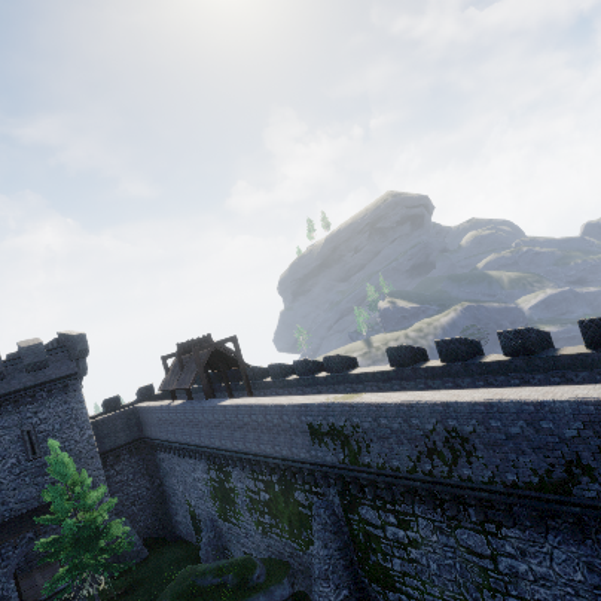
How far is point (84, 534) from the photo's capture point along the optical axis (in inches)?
1106

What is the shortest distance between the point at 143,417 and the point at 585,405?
3509 cm

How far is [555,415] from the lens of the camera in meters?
11.3

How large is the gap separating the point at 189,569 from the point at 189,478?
8.23 m

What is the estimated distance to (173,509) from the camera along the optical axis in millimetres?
40150

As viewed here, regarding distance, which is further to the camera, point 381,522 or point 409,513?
point 381,522

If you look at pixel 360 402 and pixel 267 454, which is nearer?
pixel 360 402

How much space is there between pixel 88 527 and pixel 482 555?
2190 centimetres

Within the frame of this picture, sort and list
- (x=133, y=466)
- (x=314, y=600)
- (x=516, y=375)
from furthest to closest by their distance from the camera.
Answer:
(x=133, y=466), (x=314, y=600), (x=516, y=375)

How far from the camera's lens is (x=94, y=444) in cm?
3702

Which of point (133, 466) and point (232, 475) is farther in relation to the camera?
point (133, 466)

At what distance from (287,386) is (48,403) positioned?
18309mm

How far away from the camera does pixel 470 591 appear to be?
15.8 m

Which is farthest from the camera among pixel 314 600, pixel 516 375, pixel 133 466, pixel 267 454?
pixel 133 466

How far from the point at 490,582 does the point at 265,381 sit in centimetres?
1825

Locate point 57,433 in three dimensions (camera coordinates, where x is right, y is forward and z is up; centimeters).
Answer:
(-1678, 3581, -924)

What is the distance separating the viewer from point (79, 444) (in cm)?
3645

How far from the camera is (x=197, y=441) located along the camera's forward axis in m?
31.3

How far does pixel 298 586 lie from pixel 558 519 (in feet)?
56.4

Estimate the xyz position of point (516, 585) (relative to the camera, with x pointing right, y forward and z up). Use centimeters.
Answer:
(648, 1417, -844)

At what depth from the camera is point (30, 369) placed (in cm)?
3481

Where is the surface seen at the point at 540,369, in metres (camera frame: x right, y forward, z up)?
(8.17, 15.59, -2.36)

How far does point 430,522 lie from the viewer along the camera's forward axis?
54.3 ft
